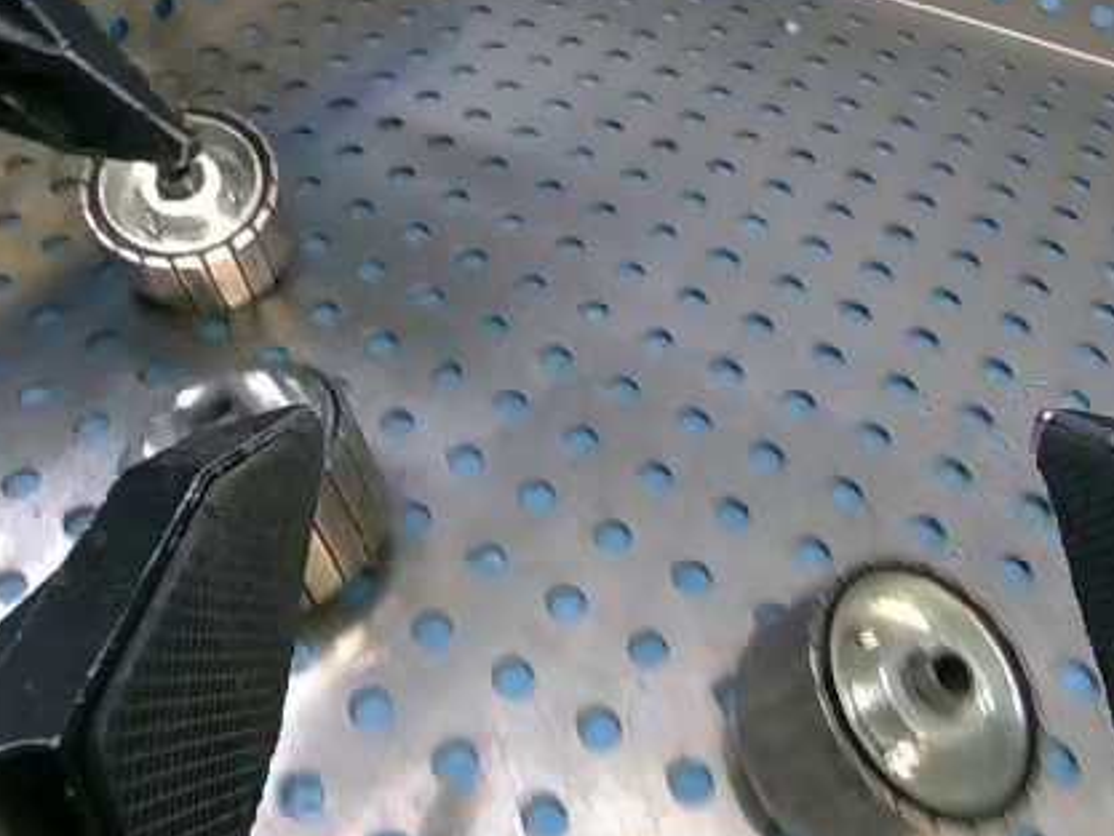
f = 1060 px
the metal roller located at (888, 727) camera distance	0.13 m
width of the metal roller located at (888, 727)	0.04 m
